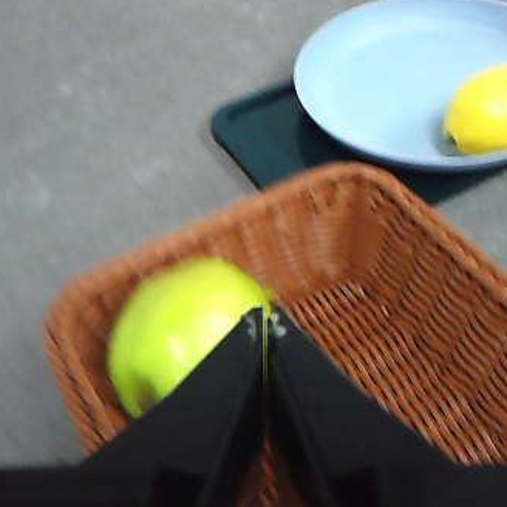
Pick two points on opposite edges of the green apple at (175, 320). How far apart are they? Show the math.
True span ≈ 7.6 cm
Edge pixels: (109, 376), (239, 267)
Span in pixels = √((239 − 109)² + (376 − 267)²) = 170 px
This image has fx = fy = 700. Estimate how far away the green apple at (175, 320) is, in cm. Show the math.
Depth = focal length × true span ÷ span in pixels = 700 × 7.6 ÷ 170 = 31.3 cm
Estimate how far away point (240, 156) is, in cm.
48.8
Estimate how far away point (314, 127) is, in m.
0.512
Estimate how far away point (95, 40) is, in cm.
62.7
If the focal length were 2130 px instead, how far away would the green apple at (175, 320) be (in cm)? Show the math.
Depth = focal length × true span ÷ span in pixels = 2130 × 7.6 ÷ 170 = 95.2 cm
